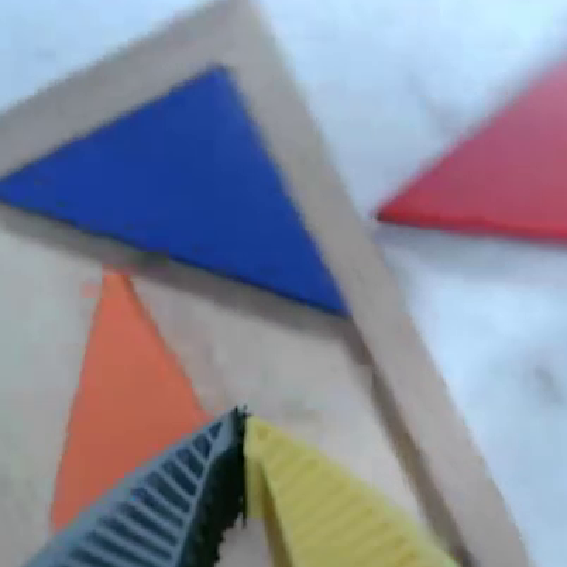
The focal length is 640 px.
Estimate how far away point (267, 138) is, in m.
0.11
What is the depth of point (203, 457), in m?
0.11
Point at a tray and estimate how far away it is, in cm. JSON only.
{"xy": [397, 336], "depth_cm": 11.4}
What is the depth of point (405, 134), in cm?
11.9
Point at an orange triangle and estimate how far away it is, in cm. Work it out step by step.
Position in the image: (122, 399)
Edge pixels: (75, 399), (198, 429)
Size in pixels = √((198 - 75)² + (429 - 399)²) = 127 px
Actual size ≈ 2.4 cm
Distance from the camera = focal length × actual size / size in pixels = 640 × 2.4 / 127 = 12.1 cm
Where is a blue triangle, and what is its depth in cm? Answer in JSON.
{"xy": [177, 185], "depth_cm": 11.3}
